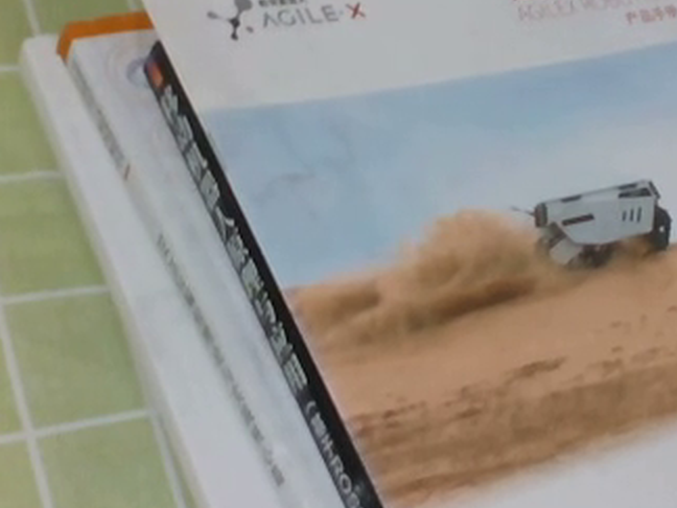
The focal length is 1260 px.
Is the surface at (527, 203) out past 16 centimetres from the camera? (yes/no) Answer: yes
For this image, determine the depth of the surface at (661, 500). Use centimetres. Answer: 32.1
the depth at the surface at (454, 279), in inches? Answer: 13.3
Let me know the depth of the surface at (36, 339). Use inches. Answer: 16.3
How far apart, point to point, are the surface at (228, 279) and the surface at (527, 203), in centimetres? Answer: 8.8
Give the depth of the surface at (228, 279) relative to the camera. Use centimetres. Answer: 34.5
